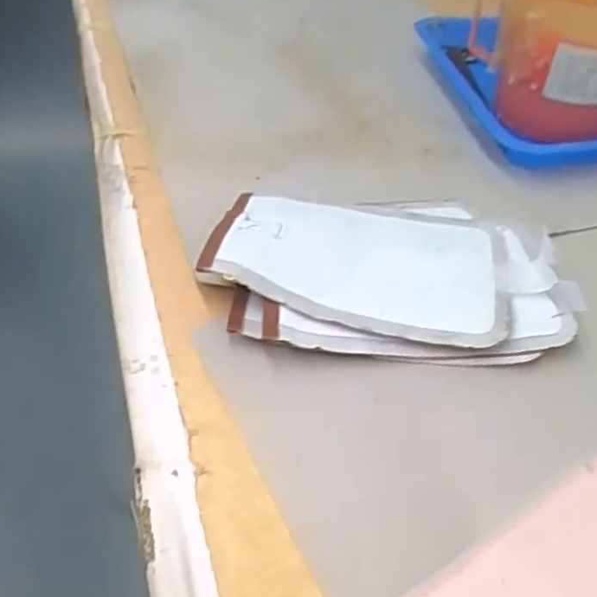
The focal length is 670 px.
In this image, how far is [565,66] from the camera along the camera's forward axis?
519 millimetres

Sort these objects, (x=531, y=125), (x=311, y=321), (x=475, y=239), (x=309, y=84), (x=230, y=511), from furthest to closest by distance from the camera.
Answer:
(x=309, y=84)
(x=531, y=125)
(x=475, y=239)
(x=311, y=321)
(x=230, y=511)

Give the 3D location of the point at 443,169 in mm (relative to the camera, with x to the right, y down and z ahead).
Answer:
(119, -106, 550)

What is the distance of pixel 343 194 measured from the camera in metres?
0.545

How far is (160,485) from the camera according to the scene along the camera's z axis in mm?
326

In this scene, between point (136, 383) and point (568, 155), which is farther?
point (568, 155)

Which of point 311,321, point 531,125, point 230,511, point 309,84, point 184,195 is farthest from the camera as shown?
point 309,84

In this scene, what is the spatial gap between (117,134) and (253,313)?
0.831ft

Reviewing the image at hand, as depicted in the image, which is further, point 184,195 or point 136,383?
point 184,195

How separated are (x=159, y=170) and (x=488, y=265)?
251 millimetres

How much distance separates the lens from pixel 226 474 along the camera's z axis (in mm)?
325

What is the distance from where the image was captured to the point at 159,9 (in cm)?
71.9

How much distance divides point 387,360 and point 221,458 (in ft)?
0.356

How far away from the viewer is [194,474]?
323 mm

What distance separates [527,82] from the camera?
1.759 ft

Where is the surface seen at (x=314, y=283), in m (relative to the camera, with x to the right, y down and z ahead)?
(0.011, -0.010, 0.440)

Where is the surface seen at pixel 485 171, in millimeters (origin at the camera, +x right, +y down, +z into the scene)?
(152, -103, 542)

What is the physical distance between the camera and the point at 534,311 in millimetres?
392

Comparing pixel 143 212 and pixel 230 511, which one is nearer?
pixel 230 511

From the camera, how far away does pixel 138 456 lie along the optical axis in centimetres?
33.6

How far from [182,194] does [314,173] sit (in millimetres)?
110

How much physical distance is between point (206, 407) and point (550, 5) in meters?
0.388
